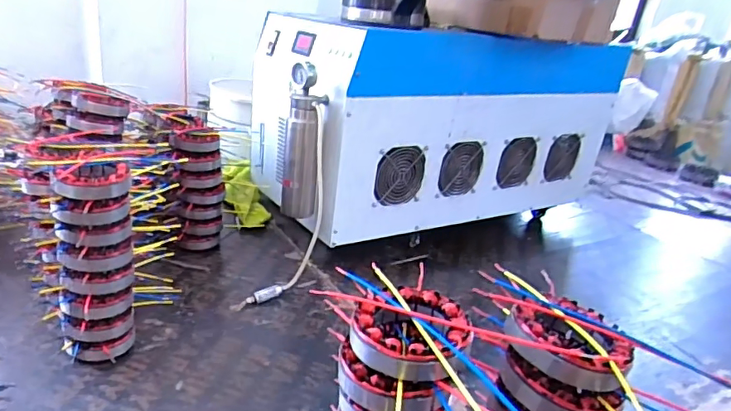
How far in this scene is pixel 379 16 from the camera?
2.986 feet

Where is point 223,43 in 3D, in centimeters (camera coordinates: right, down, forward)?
(-45.9, -51.9, 168.3)

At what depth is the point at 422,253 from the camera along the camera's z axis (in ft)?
3.650

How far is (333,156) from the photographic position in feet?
2.973

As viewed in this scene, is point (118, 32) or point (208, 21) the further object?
point (208, 21)

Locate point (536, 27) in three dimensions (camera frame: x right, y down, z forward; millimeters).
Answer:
(286, -300, 941)

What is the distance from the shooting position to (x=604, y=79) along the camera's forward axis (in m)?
1.164

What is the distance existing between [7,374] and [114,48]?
3.540 feet

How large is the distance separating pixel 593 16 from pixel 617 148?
118.0cm

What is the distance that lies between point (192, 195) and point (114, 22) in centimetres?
78.3

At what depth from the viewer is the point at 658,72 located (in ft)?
8.083

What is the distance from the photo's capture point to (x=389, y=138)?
3.110 feet

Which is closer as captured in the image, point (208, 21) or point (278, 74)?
point (278, 74)

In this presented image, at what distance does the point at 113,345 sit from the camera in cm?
64.8

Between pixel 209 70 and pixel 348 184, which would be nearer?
pixel 348 184

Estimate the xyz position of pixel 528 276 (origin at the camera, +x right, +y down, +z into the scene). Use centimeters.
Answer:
(31.0, 13.8, 104.0)

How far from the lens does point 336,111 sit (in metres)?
0.890

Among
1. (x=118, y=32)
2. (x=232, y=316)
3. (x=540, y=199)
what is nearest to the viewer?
(x=232, y=316)

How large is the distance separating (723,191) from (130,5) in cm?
185.8

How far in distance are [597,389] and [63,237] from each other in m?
0.568

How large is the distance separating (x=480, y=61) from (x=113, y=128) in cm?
67.0

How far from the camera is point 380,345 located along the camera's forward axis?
361 millimetres

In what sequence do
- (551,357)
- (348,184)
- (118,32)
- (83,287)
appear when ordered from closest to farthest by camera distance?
1. (551,357)
2. (83,287)
3. (348,184)
4. (118,32)
